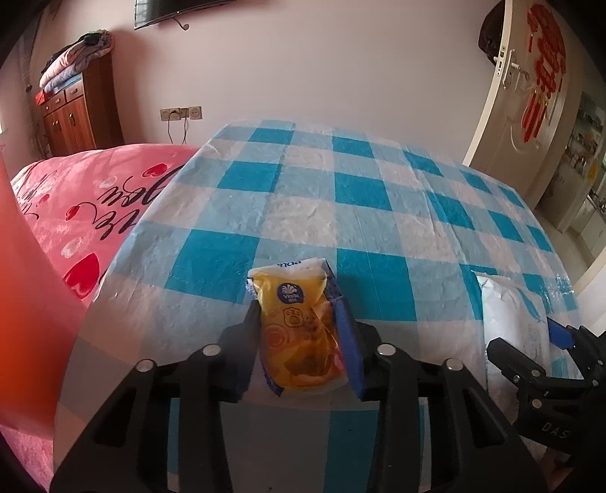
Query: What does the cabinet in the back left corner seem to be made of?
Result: It seems to be made of reddish-brown wood.
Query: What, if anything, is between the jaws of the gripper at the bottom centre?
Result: The gripper has a small yellow and blue plastic packet between its jaws.
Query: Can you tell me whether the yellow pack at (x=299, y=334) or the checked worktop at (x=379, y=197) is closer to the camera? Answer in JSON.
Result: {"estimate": "yellow pack"}
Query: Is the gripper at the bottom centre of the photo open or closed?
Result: Partly open
